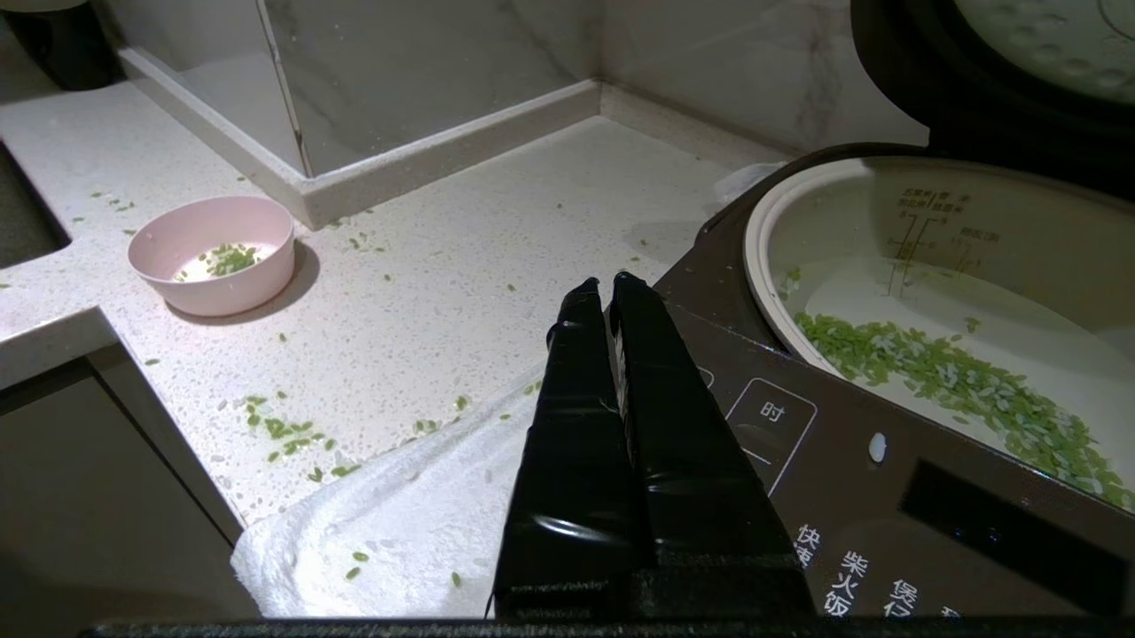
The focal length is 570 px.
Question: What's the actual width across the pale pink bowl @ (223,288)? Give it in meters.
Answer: I'd say 0.119 m.

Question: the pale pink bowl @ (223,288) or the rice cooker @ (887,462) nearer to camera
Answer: The rice cooker is closer to the camera.

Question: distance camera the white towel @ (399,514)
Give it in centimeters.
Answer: Close to 32.6 cm.

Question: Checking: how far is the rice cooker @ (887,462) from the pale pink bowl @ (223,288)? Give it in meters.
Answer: Straight line: 0.438 m.

